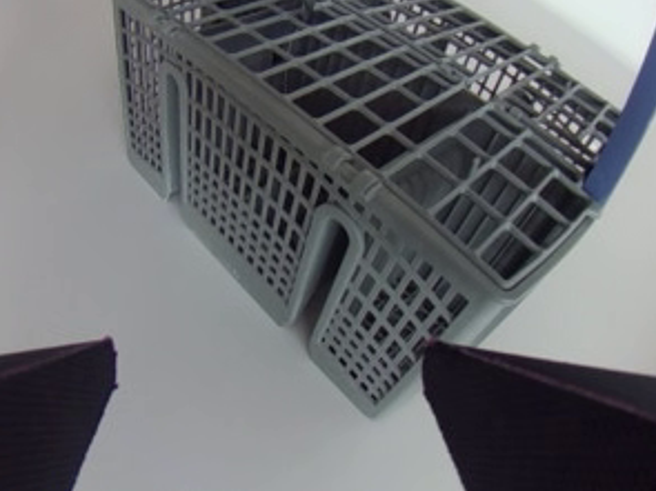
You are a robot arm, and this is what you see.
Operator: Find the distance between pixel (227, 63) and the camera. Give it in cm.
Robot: 17.1
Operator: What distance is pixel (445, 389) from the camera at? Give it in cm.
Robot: 10.6
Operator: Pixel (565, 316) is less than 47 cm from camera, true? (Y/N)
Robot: Y
